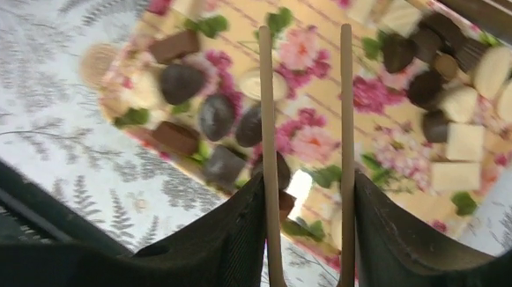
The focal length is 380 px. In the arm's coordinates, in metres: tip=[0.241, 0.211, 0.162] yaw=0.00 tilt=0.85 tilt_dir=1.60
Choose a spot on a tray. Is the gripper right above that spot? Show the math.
Tray: at (307, 18)
Where the gripper would land: (319, 150)
Gap right in the image ≈ -0.008 m
Gap up in the image ≈ 0.104 m
Image right, in the arm's axes = (cos(yaw), sin(yaw)) = (cos(0.00), sin(0.00)) = (1.000, 0.000)
Image up, in the arm's axes = (-sin(yaw), cos(yaw)) = (0.000, 1.000)
Move = gap right * image right + gap up * image up = -0.008 * (1.000, 0.000) + 0.104 * (0.000, 1.000) = (-0.008, 0.104) m
New position = tip + move = (0.241, 0.211) + (-0.008, 0.104) = (0.233, 0.315) m
Length of the move = sqrt((-0.008)^2 + 0.104^2) = 0.104 m
Lined up (within 0.02 m)? 0.104 >= 0.02, so no
